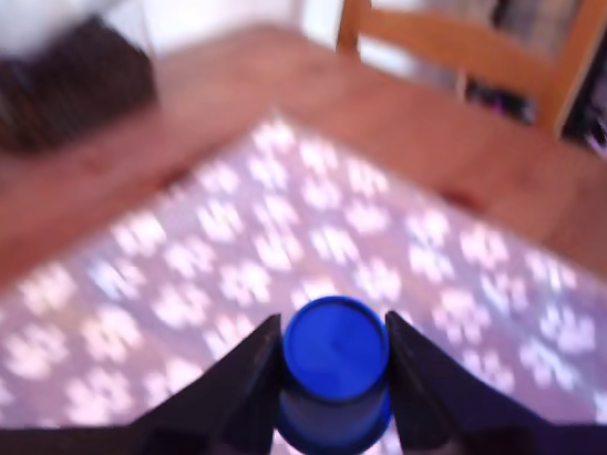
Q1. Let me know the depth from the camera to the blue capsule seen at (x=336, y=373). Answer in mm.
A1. Around 112 millimeters.

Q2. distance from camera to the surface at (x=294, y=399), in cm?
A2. About 11.9 centimeters from the camera.

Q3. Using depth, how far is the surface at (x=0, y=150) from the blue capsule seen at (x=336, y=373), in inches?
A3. About 16.9 inches apart.

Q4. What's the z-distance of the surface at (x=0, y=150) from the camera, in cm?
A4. It's 43.3 centimeters away.

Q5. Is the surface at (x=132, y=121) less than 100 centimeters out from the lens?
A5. Yes

